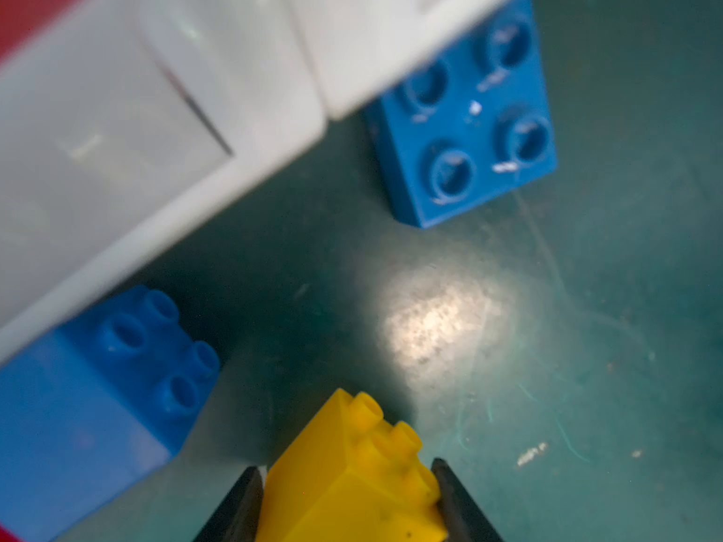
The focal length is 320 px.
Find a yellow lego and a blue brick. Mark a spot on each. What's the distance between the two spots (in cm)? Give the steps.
Yellow lego: at (351, 491), depth ~ 6.9 cm
Blue brick: at (83, 415), depth ~ 5.9 cm
Difference in the image plane ~ 5.4 cm
Depth difference = 6.9 - 5.9 = 1.0 cm
Distance = sqrt(difference in the image plane**2 + depth difference**2) = sqrt(5.4**2 + 1.0**2) = 5.5 cm
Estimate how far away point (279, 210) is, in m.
0.083
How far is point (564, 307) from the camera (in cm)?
9.9
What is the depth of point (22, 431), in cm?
5.9
